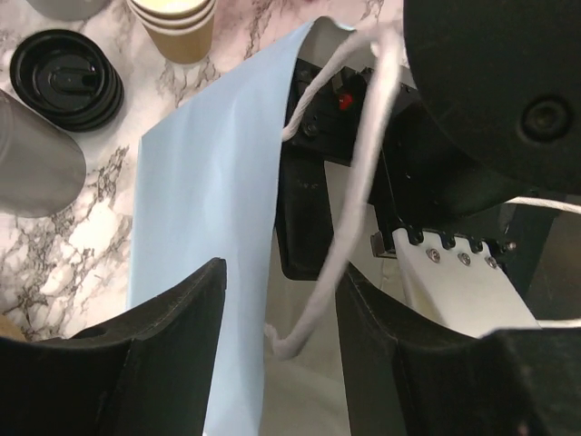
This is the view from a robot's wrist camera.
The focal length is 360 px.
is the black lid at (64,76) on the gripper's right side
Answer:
Nope
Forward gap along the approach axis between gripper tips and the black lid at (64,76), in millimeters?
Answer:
267 mm
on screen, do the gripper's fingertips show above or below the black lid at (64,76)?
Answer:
Below
